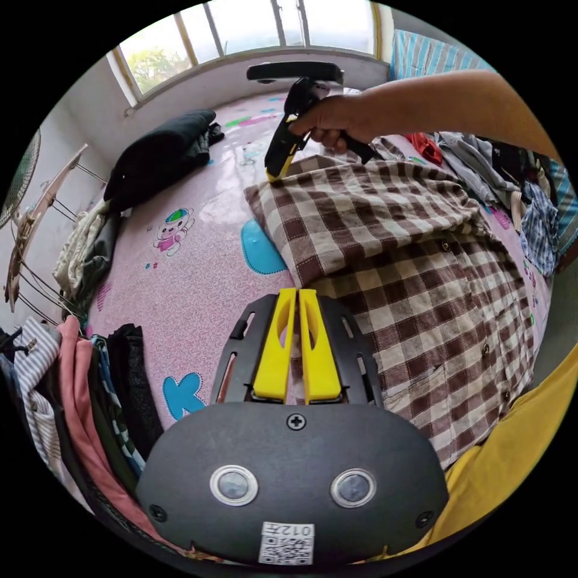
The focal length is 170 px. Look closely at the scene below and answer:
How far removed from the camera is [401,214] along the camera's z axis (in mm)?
231

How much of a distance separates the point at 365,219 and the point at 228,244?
23.9cm

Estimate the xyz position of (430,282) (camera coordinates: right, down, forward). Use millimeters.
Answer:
(216, -16, 210)

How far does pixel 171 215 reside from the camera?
1.163 feet

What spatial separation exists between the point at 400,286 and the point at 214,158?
645mm

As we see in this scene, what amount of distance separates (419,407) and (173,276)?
481 millimetres

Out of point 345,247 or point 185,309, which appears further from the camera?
point 185,309

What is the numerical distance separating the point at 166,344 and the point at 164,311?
0.204ft

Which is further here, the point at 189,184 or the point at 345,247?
the point at 189,184

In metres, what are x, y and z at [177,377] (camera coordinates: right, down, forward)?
(-0.192, 0.143, 0.229)

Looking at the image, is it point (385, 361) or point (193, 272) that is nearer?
point (385, 361)

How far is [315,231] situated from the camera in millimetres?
221

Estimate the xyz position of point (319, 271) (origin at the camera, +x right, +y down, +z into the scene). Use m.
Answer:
(0.034, -0.026, 0.197)

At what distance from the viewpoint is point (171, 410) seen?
0.21m

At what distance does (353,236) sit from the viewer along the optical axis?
0.21m

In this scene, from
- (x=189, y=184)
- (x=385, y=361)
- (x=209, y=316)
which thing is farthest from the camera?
(x=189, y=184)

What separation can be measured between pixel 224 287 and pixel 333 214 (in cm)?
20.6

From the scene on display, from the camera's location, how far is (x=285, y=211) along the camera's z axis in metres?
0.24

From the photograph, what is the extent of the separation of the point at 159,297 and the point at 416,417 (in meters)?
0.49

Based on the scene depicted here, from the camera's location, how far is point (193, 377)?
227 millimetres

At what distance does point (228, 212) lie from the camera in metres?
0.32

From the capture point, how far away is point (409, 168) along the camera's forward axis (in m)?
0.28

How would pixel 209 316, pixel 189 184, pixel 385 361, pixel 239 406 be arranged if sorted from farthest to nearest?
pixel 189 184 → pixel 209 316 → pixel 385 361 → pixel 239 406
